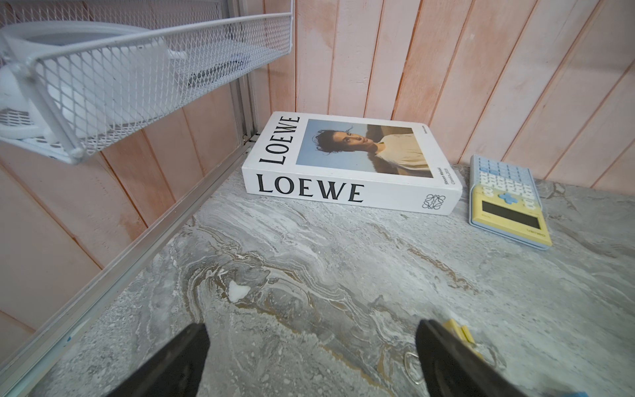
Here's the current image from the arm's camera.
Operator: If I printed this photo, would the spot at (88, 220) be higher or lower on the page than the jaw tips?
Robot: The spot at (88, 220) is higher in the photo.
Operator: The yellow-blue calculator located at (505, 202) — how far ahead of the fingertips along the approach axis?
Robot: I'd say 18.9 cm.
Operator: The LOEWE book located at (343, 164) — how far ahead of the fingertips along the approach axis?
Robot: I'd say 21.1 cm.
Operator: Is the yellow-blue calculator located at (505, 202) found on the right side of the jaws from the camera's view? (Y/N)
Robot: Y
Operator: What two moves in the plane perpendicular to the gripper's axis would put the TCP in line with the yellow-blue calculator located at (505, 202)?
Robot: It's 24.6 cm to the right and 3.9 cm down.
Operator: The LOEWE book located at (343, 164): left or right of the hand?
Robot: Pretty sure it's right.
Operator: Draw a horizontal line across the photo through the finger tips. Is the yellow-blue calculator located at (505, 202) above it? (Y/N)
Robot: Y.
